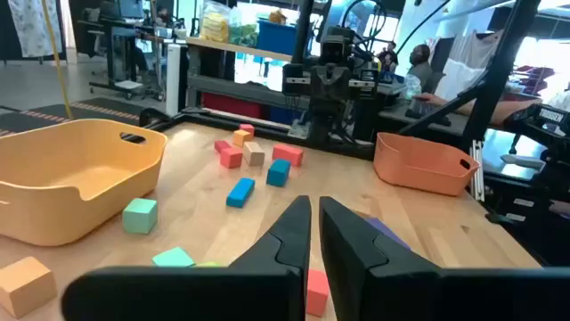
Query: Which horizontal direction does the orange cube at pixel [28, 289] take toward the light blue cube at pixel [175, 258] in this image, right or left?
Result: right
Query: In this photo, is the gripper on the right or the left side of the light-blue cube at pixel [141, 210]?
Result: right
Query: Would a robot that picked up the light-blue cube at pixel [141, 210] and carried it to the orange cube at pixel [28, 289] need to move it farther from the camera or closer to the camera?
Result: closer
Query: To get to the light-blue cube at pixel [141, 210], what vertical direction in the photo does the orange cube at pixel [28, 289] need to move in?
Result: up
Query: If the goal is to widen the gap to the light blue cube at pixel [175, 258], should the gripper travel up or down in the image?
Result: up
